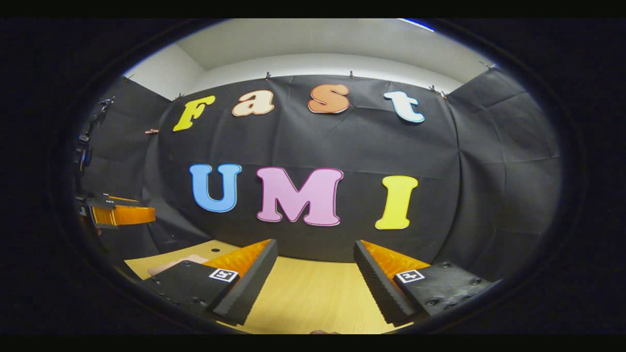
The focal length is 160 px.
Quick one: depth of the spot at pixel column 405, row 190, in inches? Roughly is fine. Looks like 24 in.
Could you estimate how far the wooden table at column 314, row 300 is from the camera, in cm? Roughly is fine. About 41 cm.
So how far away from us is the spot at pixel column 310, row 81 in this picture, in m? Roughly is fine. That's 0.69 m.
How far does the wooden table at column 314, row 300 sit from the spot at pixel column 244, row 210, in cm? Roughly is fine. I get 57 cm.
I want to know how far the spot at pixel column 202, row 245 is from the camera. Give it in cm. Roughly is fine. Somewhere near 69 cm.
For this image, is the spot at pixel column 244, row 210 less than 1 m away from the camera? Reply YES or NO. YES
